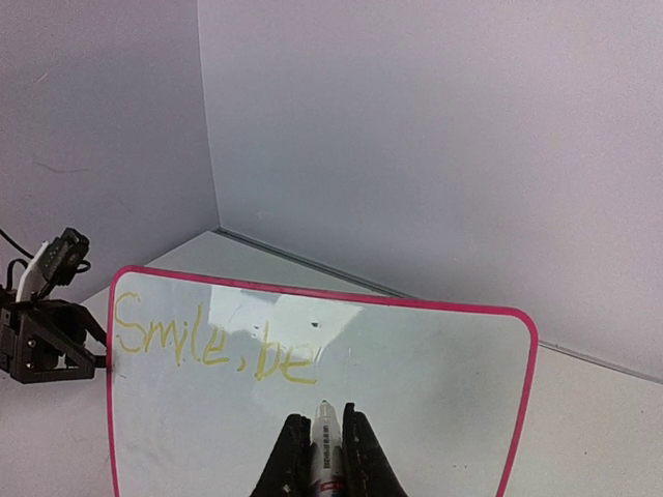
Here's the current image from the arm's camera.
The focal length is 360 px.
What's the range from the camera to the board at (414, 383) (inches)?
8.9 inches
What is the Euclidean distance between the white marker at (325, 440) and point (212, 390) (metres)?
0.203 metres
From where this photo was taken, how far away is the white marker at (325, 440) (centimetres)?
7.7 centimetres
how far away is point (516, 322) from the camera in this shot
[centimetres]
21.5 centimetres
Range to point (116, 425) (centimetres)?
26.7 centimetres
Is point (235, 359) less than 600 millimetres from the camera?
yes
